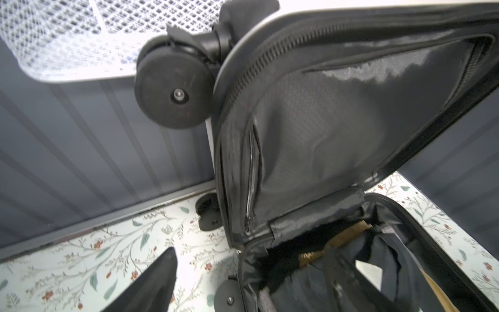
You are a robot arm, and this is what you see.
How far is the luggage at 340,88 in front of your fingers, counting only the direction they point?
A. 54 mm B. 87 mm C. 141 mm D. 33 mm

B

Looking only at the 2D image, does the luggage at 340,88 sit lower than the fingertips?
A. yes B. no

B

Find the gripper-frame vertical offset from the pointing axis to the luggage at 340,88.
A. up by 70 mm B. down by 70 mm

A

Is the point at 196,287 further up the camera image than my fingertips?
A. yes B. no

B

